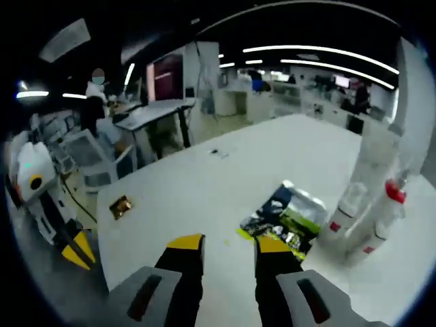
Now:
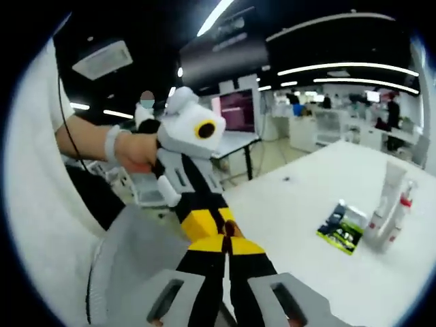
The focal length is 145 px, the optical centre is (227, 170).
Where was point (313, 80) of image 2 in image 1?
[280, 61]
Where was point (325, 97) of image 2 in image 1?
[290, 77]
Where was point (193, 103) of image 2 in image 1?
out of view
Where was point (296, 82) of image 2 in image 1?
[261, 61]
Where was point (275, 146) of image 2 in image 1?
[231, 121]
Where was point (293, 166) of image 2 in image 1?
[228, 137]
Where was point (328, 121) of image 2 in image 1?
[288, 97]
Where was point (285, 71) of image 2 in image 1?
[250, 49]
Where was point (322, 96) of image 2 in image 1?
[287, 76]
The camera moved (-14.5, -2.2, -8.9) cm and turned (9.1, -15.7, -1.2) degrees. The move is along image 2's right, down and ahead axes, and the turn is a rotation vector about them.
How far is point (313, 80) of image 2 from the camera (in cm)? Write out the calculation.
Same point in image 1: (280, 61)
Lens distortion: too large to triangulate
Estimated depth ≈ 379.1 cm
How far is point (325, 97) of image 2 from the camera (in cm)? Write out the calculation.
Same point in image 1: (290, 77)
Lens distortion: too large to triangulate
Estimated depth ≈ 383.9 cm
